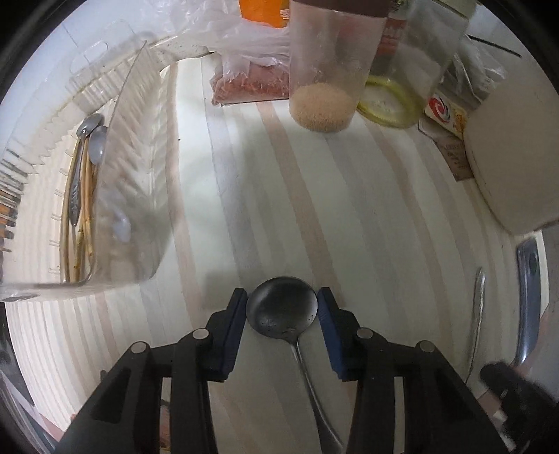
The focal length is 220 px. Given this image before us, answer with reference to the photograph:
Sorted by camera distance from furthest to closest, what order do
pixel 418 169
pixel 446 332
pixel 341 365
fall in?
pixel 418 169
pixel 446 332
pixel 341 365

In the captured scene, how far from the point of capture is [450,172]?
0.141 m

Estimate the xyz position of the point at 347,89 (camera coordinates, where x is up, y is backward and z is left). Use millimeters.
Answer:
(95, -109, -43)

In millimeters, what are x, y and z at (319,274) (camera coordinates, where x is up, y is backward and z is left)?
(-23, -129, -24)

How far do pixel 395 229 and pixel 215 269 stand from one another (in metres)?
0.123

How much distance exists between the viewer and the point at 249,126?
0.152 metres

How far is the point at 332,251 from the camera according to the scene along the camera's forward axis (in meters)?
0.131

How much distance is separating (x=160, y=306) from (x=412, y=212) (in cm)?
19.2

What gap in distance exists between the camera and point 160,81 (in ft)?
0.564

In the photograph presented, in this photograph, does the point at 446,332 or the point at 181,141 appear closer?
the point at 446,332

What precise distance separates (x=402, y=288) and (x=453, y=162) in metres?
0.132

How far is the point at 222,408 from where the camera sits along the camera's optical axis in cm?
11.1

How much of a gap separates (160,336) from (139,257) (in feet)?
0.194

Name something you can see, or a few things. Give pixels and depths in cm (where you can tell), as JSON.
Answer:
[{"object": "striped tabletop", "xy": [349, 196], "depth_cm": 13.8}, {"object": "clear utensil box", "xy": [115, 196]}, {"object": "dark round spoon", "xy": [282, 311], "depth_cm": 11.5}]

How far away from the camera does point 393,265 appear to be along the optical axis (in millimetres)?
128

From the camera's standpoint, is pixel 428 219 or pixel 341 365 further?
pixel 428 219

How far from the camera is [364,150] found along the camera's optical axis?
0.476 ft

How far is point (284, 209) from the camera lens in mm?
137
